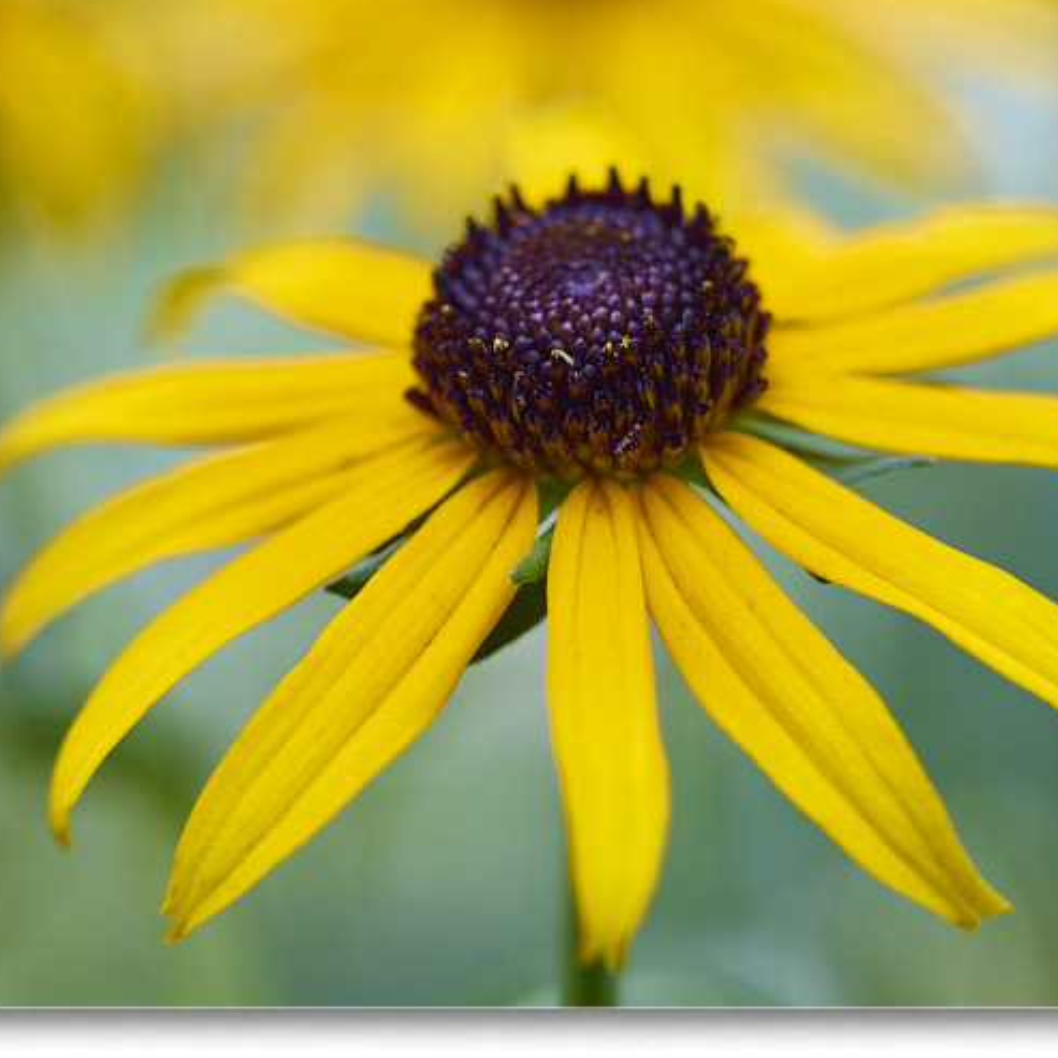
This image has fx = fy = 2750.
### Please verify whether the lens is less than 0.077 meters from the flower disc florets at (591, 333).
nope

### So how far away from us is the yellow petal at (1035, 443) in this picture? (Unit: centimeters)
~13.8 centimeters

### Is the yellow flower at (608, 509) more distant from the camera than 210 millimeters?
nope

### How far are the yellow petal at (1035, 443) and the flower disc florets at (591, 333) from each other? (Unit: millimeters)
~23 millimeters

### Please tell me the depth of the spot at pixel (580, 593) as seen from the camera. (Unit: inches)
~5.1 inches

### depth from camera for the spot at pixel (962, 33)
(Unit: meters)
~0.212 meters

